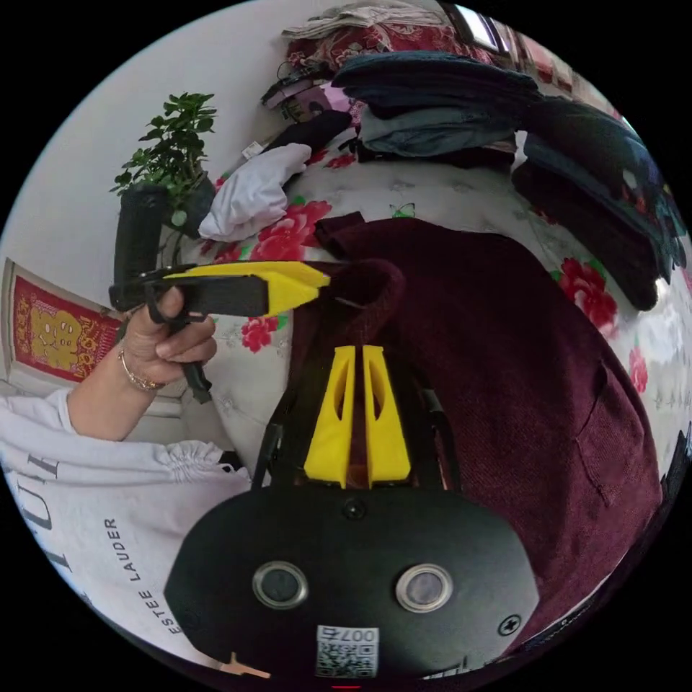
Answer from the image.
point column 501, row 218 camera range - 25.0 cm
direct distance point column 466, row 223–point column 233, row 434 - 54.6 cm
viewer distance to point column 292, row 182 - 47.7 cm
real distance point column 243, row 328 to point column 466, row 352 - 37.6 cm
point column 243, row 328 observed depth - 36.9 cm
point column 466, row 223 distance to camera - 27.1 cm
viewer distance to point column 416, row 323 - 24.6 cm
depth at point column 466, row 352 - 21.9 cm
